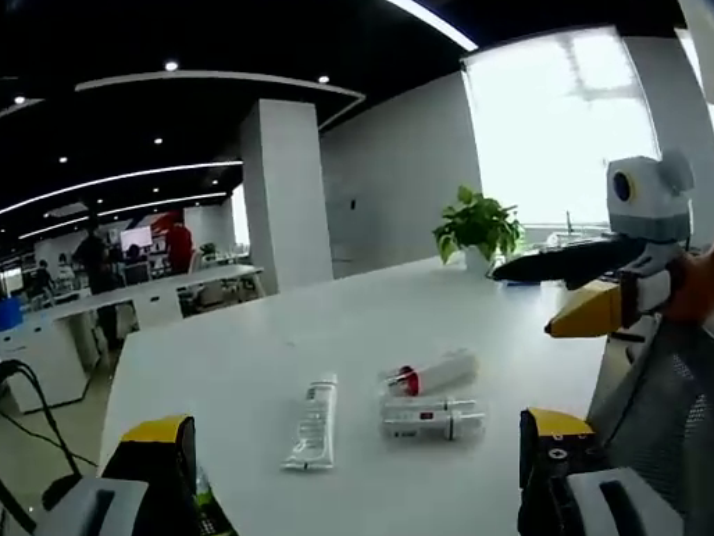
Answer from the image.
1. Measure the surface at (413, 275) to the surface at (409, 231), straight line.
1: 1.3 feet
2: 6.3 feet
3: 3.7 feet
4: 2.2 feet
2: 6.3 feet
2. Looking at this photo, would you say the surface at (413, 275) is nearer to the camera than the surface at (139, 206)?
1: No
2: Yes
2: Yes
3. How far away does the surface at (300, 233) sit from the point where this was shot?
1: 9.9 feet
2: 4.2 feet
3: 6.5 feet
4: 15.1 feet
1: 9.9 feet
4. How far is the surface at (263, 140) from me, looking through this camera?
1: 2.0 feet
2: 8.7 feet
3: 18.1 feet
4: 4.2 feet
2: 8.7 feet
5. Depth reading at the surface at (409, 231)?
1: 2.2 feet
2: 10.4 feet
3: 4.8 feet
2: 10.4 feet
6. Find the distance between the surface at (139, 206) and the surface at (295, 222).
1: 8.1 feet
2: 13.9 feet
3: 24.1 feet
2: 13.9 feet
